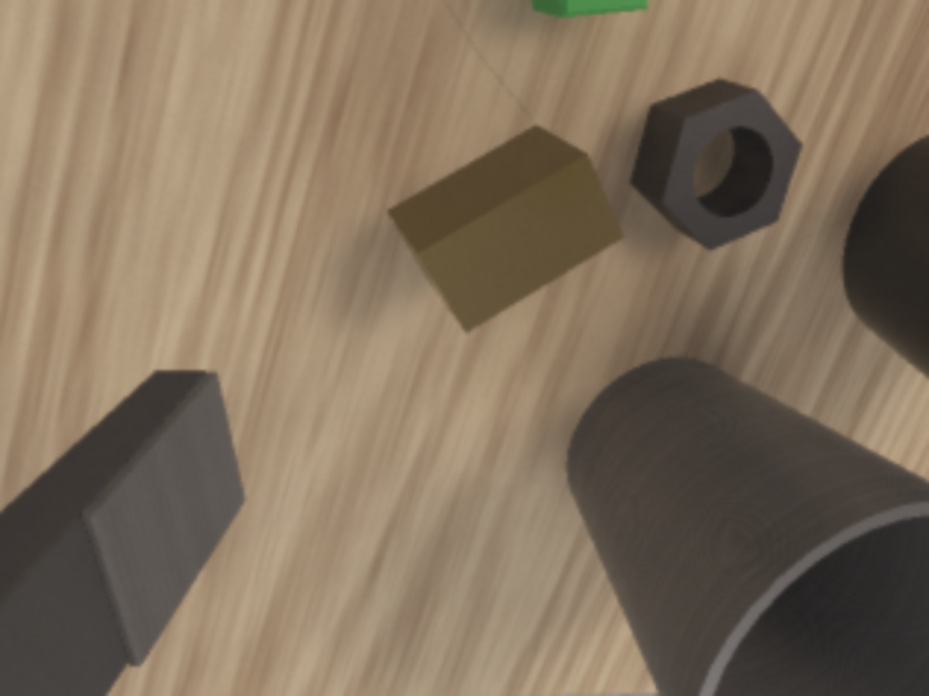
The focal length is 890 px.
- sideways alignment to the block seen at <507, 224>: Left: 0.8 inches.
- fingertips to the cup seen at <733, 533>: 2.0 inches.
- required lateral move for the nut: Right.
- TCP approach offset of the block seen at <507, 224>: 2.2 inches.
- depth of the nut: 8.4 inches.
